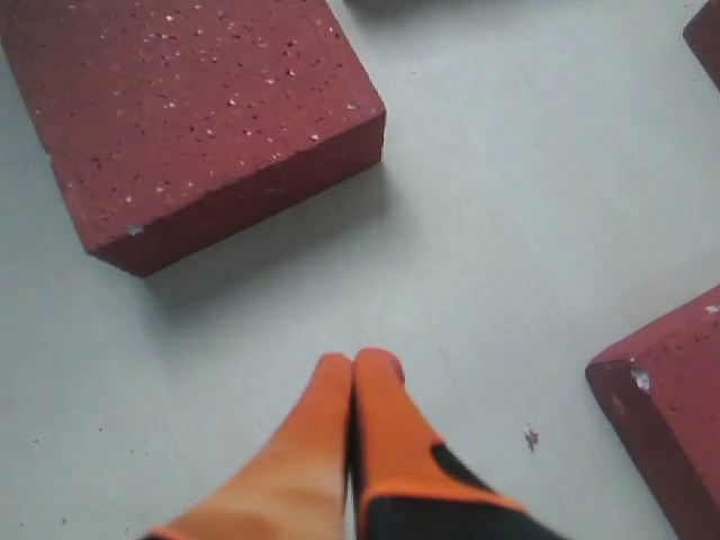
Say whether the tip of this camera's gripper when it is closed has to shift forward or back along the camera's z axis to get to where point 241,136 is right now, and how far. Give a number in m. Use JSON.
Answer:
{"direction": "forward", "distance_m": 0.078}

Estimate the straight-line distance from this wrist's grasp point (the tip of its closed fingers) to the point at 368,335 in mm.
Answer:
115

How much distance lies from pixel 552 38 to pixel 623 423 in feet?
0.57

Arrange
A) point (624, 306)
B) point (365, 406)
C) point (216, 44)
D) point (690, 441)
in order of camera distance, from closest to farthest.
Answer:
point (365, 406)
point (690, 441)
point (216, 44)
point (624, 306)

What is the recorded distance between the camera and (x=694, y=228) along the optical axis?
243 millimetres

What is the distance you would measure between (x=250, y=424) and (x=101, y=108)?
134 millimetres

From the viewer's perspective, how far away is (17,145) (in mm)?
257

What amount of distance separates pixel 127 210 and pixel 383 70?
0.446 feet

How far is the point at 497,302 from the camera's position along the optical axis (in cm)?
23.7

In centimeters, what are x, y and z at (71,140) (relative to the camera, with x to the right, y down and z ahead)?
(-10.1, -3.8, 19.8)

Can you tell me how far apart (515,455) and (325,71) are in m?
0.17

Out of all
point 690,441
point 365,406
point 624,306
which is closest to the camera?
point 365,406

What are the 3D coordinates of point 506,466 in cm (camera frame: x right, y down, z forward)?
(5.9, 8.7, 22.1)

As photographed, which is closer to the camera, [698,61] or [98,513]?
[98,513]

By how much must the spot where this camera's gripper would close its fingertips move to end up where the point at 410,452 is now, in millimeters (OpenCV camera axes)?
(8, -2, -41)

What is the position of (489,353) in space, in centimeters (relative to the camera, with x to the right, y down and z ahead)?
(5.5, 4.5, 23.2)

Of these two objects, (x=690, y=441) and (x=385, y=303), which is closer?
(x=690, y=441)

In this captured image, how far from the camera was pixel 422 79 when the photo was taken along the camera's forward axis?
26.2cm

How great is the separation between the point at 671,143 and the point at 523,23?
0.288 feet

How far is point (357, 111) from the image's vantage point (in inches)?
7.89

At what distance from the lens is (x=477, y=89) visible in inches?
10.26

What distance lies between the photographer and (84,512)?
221 mm

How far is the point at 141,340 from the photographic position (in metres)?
0.24

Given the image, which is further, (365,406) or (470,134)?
(470,134)

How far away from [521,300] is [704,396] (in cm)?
7.4

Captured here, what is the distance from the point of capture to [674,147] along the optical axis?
0.826 feet

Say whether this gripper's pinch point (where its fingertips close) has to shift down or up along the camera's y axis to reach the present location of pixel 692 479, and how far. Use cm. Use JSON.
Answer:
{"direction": "down", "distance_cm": 4.4}
